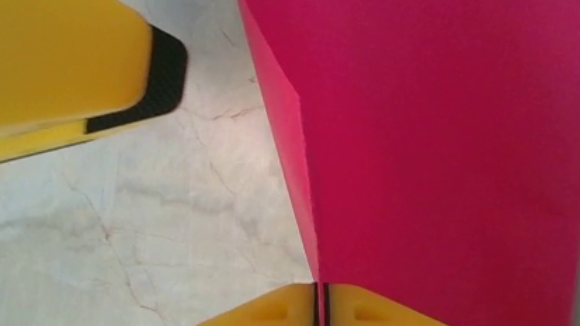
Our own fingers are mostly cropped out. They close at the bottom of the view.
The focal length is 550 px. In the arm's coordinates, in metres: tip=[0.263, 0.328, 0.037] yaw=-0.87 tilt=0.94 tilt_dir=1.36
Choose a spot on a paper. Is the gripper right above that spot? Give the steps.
Paper: pixel (424, 14)
Where the gripper would land: (408, 302)
Offset right in the image ≈ 0.008 m
Offset up in the image ≈ 0.060 m
Image right, in the arm's axes = (cos(yaw), sin(yaw)) = (cos(-0.87), sin(-0.87)) = (0.645, -0.764)
Image up, in the arm's axes = (-sin(yaw), cos(yaw)) = (0.764, 0.645)
Move = offset right * image right + offset up * image up = 0.008 * (0.645, -0.764) + 0.060 * (0.764, 0.645) = (0.051, 0.033) m
Target = tip + move = (0.263, 0.328) + (0.051, 0.033) = (0.314, 0.361) m
Length of the move = sqrt(0.051^2 + 0.033^2) = 0.061 m
Lined up (within 0.02 m)? 0.061 >= 0.02, so no
